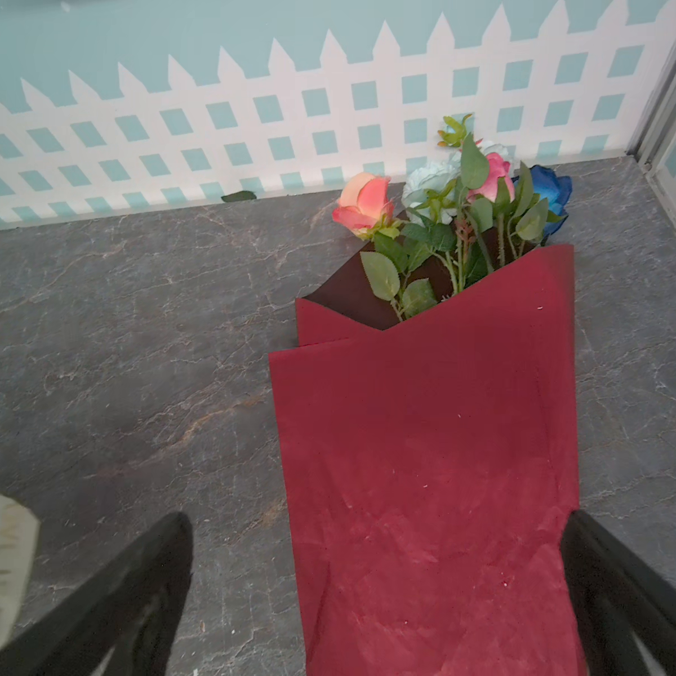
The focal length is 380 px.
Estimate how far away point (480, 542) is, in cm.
25.9
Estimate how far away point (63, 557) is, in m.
0.316
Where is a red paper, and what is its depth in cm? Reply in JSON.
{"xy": [428, 414], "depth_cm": 32.0}
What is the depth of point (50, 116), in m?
0.474
